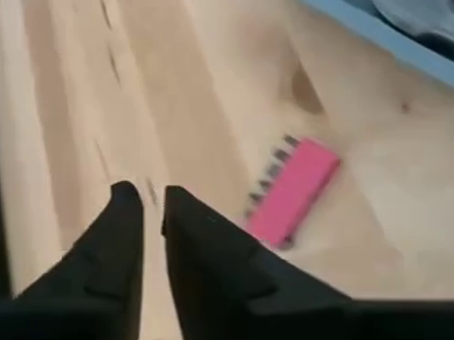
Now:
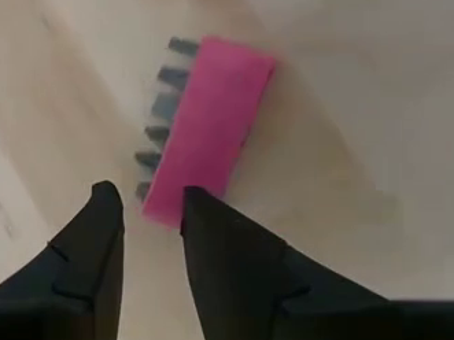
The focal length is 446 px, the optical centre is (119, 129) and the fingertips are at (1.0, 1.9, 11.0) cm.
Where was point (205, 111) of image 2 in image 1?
[295, 175]
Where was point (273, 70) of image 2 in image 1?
[339, 164]
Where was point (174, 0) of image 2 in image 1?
[294, 117]
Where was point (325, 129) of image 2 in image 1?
[364, 203]
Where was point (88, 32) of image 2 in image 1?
[240, 122]
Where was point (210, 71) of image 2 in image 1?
[303, 155]
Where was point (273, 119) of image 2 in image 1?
[334, 191]
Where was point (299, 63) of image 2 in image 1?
[354, 164]
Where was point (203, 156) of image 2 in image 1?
[289, 203]
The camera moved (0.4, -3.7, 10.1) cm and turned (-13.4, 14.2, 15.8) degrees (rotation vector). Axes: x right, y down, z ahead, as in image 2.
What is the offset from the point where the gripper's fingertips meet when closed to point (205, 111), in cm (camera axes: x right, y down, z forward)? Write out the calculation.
Match in image 1: (295, 175)
Lens distortion: small
Without the rotation = (295, 175) rotated by (13.4, -14.2, -15.8) degrees = (170, 39)
Shift in y = 39 - 111 = -72 px
Pixels from centre = 39 - 129 = -90 px
Depth = (focal length * move down - pixels from centre * move ahead) / shift = (446 * (-3.7) - (-90) * 10.1) / (-72) = (-1650.2 - (-909)) / (-72) = -741.2 / (-72) = 10.3 cm
Right of the camera = (x - centre x) * depth / focal length = (205 - 119) * 10.3 / 446 = 2.0 cm
Down from the camera = (y - centre y) * depth / focal length = (111 - 129) * 10.3 / 446 = -0.4 cm
Offset = (right, down, depth) - fingertips = (2.0, -0.4, 10.3) - (1.0, 1.9, 11.0) = (1.0, -2.3, -0.7) cm
Between the fingers? no
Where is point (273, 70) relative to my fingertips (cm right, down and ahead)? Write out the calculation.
Match in image 1: (339, 164)
Lens distortion: small
Without the rotation = (339, 164) rotated by (13.4, -14.2, -15.8) degrees = (206, 18)
Shift in x = 206 - 273 = -67 px
Pixels from centre = 206 - 119 = 87 px
Depth = (focal length * move right - pixels from centre * move ahead) / shift = (446 * 0.4 - 87 * 10.1) / (-67) = (178.4 - 878.7) / (-67) = -700.3 / (-67) = 10.5 cm
Right of the camera = (x - centre x) * depth / focal length = (273 - 119) * 10.5 / 446 = 3.6 cm
Down from the camera = (y - centre y) * depth / focal length = (70 - 129) * 10.5 / 446 = -1.4 cm
Offset = (right, down, depth) - fingertips = (3.6, -1.4, 10.5) - (1.0, 1.9, 11.0) = (2.6, -3.3, -0.5) cm
Between the fingers? no
